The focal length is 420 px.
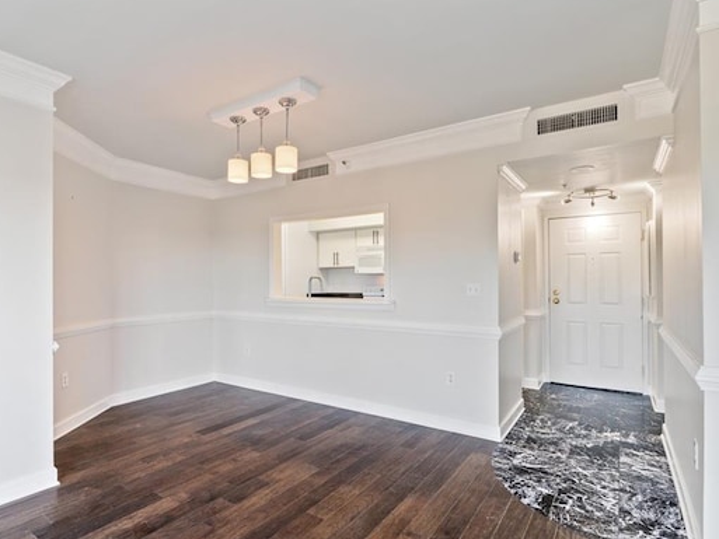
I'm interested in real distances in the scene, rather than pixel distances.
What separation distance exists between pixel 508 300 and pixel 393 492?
80.2 inches

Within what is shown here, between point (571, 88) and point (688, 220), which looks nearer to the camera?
point (688, 220)

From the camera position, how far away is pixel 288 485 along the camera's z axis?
106 inches

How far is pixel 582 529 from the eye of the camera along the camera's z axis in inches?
91.1

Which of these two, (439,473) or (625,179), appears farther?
(625,179)

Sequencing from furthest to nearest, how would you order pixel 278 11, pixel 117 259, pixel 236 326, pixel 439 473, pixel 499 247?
pixel 236 326 → pixel 117 259 → pixel 499 247 → pixel 439 473 → pixel 278 11

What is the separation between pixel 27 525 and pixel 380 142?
375 cm

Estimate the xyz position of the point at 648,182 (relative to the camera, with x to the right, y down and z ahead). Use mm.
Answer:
(2801, -843, 4398)

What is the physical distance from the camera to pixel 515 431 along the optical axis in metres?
3.77

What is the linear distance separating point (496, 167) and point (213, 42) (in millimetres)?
2373

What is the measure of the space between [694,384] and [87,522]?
10.7ft

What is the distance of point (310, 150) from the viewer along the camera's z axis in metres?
4.23

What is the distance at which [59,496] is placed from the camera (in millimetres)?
2426

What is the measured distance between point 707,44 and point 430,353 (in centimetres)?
273

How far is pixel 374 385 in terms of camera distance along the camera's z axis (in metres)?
4.17

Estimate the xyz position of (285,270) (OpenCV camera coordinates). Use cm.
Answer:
(-121, 3, 676)

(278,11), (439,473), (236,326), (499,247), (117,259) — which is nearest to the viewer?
(278,11)

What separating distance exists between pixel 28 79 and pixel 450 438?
12.9 feet

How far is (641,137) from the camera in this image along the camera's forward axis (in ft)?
10.0

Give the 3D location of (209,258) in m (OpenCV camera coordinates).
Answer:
(-1.95, -0.14, 5.35)

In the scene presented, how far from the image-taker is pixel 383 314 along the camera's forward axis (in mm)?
4164

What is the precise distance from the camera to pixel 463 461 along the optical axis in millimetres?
3137

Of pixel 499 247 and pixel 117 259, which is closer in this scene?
pixel 499 247
